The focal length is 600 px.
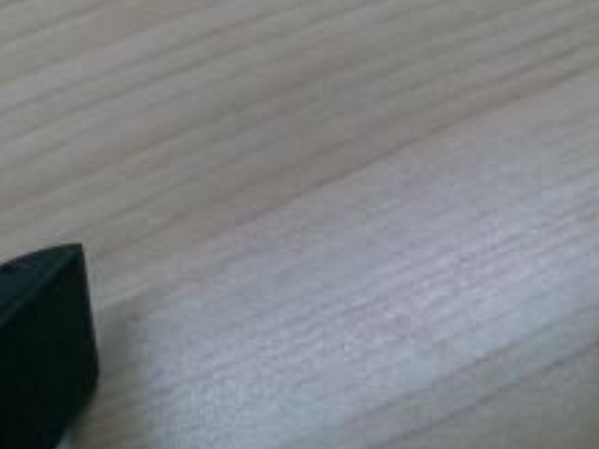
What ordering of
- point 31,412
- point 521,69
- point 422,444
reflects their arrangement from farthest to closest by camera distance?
1. point 521,69
2. point 422,444
3. point 31,412

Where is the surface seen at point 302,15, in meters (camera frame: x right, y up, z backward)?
(0.001, 0.055, -0.156)

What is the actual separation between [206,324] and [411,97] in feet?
0.236

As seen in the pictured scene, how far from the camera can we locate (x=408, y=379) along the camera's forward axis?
0.372ft

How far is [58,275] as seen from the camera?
0.083 m

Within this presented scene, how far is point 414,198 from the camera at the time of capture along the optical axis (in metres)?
0.131

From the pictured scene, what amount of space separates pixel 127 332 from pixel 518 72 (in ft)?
0.360

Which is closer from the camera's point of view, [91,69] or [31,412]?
[31,412]

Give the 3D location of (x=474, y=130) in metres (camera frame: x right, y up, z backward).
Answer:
(0.041, 0.022, -0.138)

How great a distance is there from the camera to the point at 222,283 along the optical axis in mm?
124

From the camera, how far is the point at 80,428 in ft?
0.358

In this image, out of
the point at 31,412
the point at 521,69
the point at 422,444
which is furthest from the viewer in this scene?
the point at 521,69

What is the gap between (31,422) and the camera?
0.077 m

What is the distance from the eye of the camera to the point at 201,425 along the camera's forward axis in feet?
0.366

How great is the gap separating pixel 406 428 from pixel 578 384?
3.4cm

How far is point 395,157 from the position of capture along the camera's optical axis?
5.33 inches

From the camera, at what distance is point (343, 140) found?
138 mm

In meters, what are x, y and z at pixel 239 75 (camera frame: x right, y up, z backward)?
(-0.015, 0.037, -0.148)

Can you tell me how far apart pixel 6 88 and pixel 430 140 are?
0.346ft

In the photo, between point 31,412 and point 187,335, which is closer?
point 31,412

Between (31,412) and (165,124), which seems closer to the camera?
(31,412)

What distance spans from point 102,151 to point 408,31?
0.268 ft
